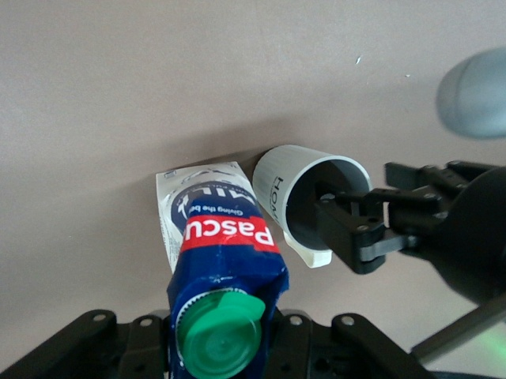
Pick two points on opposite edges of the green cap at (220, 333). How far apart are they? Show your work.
Physical size ≈ 3.0 cm
Endpoints: (176, 333), (261, 333)
Size in the image = 261 - 176 = 85 px
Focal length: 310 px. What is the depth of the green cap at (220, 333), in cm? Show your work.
Depth = focal length × physical size / size in the image = 310 × 3.0 / 85 = 10.9 cm
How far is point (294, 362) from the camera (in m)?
0.089
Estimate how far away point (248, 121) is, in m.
0.304
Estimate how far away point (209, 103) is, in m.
0.290
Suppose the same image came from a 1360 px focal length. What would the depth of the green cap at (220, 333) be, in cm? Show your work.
Depth = focal length × physical size / size in the image = 1360 × 3.0 / 85 = 48.0 cm
